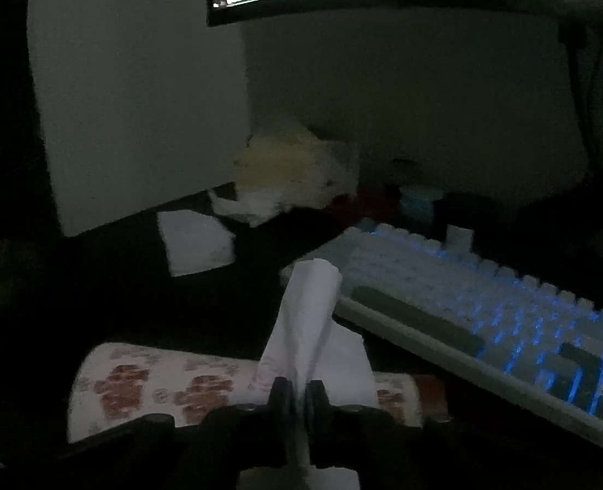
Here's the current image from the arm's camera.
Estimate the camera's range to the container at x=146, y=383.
The depth of the container at x=146, y=383 is 163 millimeters.

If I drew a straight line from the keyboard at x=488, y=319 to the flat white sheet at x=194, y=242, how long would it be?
Measured point to point, the keyboard at x=488, y=319 and the flat white sheet at x=194, y=242 are 306 millimeters apart.

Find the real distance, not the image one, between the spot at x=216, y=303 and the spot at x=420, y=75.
The estimated distance from the spot at x=420, y=75 to the spot at x=216, y=303 is 411 millimeters.

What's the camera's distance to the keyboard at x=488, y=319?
Looking through the camera, the keyboard at x=488, y=319 is about 300 millimeters away.

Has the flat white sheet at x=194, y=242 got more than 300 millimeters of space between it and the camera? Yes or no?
Yes

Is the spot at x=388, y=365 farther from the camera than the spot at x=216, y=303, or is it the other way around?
In this photo, of the spot at x=388, y=365 and the spot at x=216, y=303, the more distant one is the spot at x=216, y=303.

